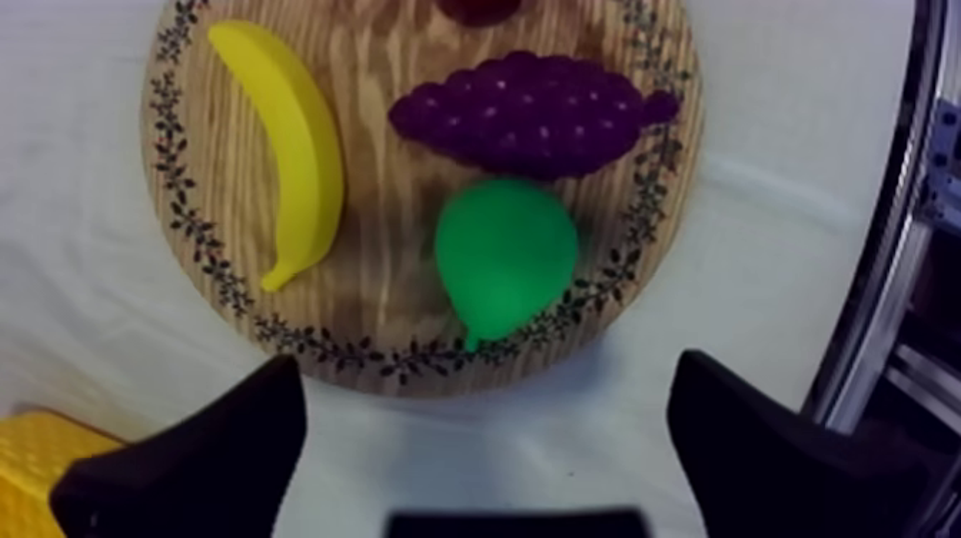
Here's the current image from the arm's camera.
Which of the board at (368, 215) and the banana at (293, 156) is at the greater distance from the camera?
The board.
Based on this photo, what's the distance between the banana at (293, 156) and the grapes at (522, 112)?
0.118 m.
For the pear at (502, 255), is its width over 0.09 m?
No.
